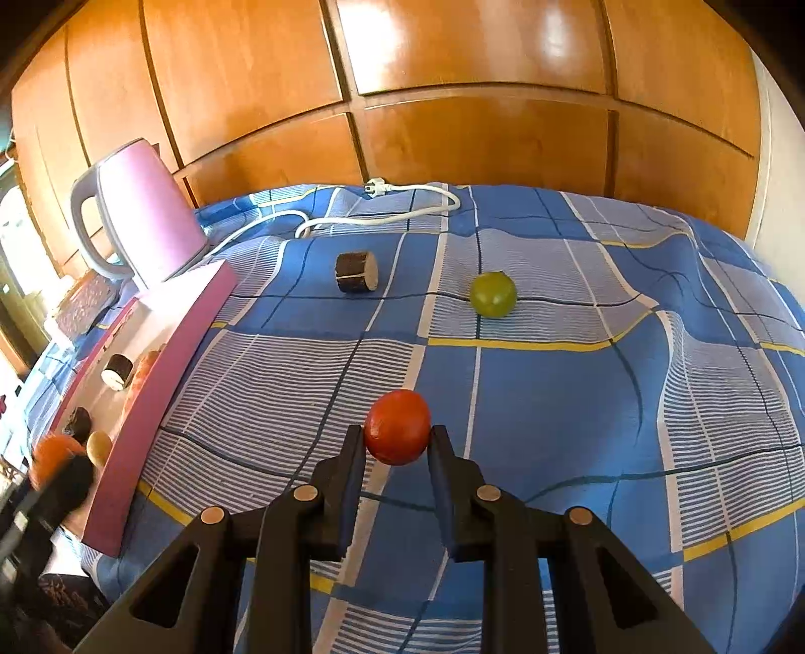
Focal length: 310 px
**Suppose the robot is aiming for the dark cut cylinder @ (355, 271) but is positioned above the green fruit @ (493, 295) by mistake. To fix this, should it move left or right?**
left

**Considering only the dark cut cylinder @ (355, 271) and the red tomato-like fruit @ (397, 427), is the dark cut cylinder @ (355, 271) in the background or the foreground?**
the background

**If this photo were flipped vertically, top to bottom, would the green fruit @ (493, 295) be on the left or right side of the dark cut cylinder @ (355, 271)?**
right

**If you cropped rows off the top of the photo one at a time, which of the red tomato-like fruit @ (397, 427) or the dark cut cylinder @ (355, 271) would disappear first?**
the dark cut cylinder

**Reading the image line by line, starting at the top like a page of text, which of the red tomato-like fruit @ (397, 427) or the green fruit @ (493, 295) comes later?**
the red tomato-like fruit

